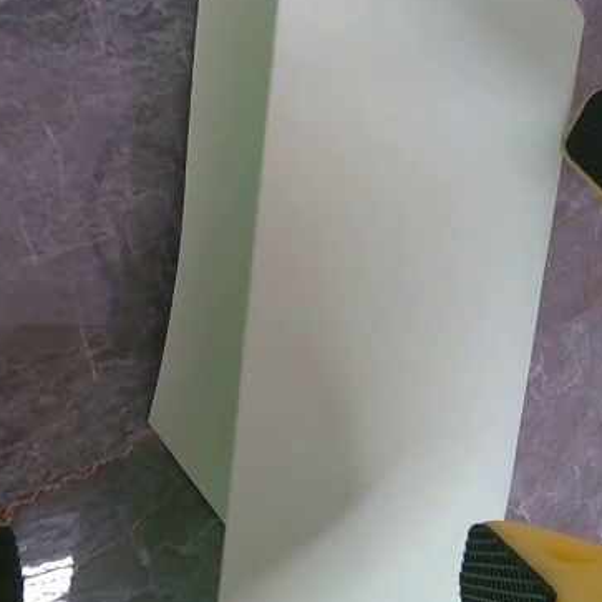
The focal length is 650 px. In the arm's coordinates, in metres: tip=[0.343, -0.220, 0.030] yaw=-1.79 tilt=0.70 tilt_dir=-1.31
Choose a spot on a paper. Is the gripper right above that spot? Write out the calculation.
Paper: at (425, 42)
Spot straight below the gripper: (171, 504)
Offset right in the picture ~ 0.049 m
Offset up in the picture ~ 0.078 m
Picture right, in the arm's axes = (cos(yaw), sin(yaw)) = (cos(-1.79), sin(-1.79)) = (-0.217, -0.976)
Picture up, in the arm's axes = (-sin(yaw), cos(yaw)) = (0.976, -0.217)
Move = offset right * picture right + offset up * picture up = 0.049 * (-0.217, -0.976) + 0.078 * (0.976, -0.217) = (0.065, -0.065) m
Target = tip + move = (0.343, -0.220) + (0.065, -0.065) = (0.408, -0.285) m
Distance to move = sqrt(0.065**2 + (-0.065)**2) = 0.092 m
Lined up (within 0.02 m)? 0.092 >= 0.02, so no
